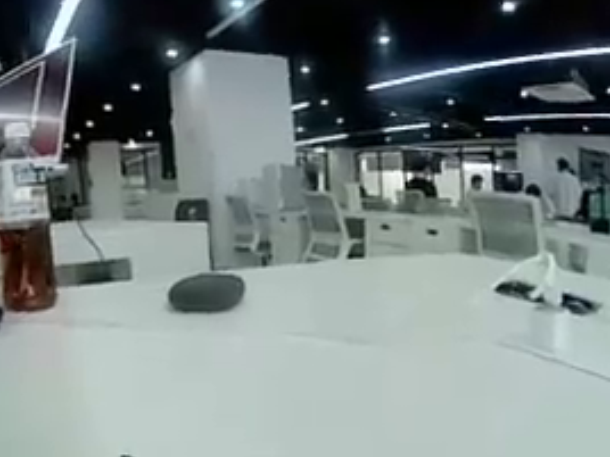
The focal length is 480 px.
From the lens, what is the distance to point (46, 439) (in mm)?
184

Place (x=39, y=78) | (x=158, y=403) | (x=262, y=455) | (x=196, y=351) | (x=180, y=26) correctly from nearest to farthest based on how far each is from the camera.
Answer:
(x=262, y=455), (x=158, y=403), (x=196, y=351), (x=39, y=78), (x=180, y=26)

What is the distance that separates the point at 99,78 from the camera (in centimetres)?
510.6

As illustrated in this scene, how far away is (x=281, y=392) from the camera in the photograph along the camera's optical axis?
264 millimetres

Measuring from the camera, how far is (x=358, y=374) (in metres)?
0.30

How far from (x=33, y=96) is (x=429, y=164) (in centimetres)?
535.6

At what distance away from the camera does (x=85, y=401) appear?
9.14 inches

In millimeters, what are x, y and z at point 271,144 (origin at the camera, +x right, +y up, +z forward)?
(-310, 876, 4976)

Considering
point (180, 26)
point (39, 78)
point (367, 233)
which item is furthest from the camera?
point (180, 26)

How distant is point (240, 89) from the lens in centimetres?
490.2

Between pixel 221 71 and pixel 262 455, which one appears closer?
pixel 262 455

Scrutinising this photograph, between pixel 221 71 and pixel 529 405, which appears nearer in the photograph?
pixel 529 405

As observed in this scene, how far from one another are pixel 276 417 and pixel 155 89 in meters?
5.78

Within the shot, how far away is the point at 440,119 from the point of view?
19.331ft

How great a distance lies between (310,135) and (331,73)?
83.0 cm

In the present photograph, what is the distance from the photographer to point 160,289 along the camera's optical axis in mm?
575

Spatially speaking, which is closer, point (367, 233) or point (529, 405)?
point (529, 405)

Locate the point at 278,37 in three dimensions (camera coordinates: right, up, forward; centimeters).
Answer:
(-14.5, 208.4, 497.7)

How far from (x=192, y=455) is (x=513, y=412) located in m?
0.18

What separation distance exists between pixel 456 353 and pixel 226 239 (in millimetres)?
4346

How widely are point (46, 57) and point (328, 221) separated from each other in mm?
2911

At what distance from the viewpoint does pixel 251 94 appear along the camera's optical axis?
495.4cm

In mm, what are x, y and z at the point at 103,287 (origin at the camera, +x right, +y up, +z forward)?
(-264, -75, 585)
